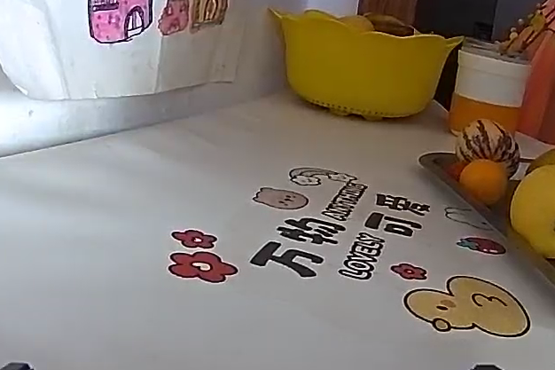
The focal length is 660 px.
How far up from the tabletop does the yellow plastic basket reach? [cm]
9.3
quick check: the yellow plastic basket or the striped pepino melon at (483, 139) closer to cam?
striped pepino melon
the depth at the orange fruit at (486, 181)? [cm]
44.4
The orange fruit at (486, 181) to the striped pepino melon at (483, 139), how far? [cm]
5.5
